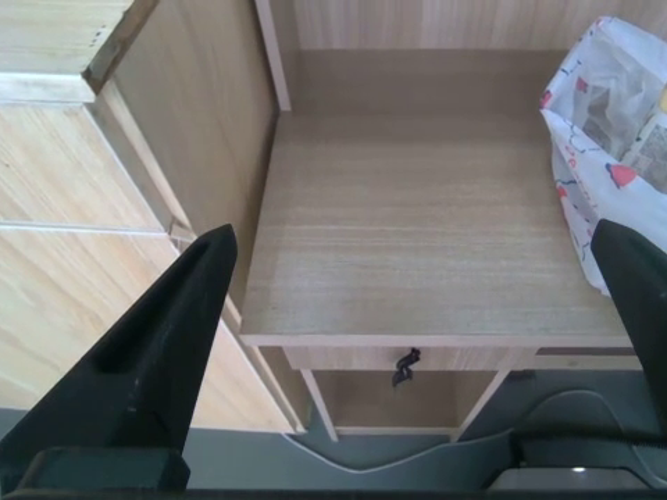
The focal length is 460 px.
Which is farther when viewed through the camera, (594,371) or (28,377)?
(594,371)

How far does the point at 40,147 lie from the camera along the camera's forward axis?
31.8 cm

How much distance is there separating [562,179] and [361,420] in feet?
2.205

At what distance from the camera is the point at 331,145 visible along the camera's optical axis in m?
0.590

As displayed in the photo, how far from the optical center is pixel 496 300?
1.484ft

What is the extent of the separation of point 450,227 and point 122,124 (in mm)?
336

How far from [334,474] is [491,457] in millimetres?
358

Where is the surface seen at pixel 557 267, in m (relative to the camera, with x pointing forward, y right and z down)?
(0.469, 0.239, 0.019)

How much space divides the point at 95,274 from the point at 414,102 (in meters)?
0.443

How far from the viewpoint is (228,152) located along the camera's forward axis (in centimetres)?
48.9

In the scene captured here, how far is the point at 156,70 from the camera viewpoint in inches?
13.33

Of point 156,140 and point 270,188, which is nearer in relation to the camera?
point 156,140

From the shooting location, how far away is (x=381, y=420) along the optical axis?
3.186 ft

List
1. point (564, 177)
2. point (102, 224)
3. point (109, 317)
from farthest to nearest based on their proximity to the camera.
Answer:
point (109, 317) > point (564, 177) > point (102, 224)

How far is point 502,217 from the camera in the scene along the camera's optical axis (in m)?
0.510

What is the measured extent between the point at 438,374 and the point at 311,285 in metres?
0.635

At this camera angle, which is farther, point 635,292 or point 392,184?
point 392,184

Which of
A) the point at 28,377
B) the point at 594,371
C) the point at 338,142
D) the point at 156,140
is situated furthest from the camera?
the point at 594,371

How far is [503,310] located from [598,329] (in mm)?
92

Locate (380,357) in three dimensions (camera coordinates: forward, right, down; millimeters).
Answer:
(506, 54, 120)

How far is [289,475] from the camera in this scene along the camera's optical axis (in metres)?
1.032

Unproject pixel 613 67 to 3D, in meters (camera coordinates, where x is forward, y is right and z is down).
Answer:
(0.536, 0.343, -0.223)

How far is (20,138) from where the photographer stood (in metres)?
0.312
